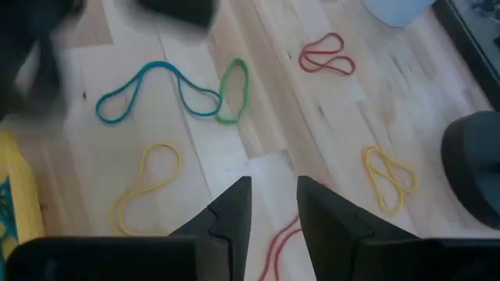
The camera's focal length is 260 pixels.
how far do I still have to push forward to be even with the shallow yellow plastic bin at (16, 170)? 0.029 m
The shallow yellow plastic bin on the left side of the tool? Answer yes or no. Yes
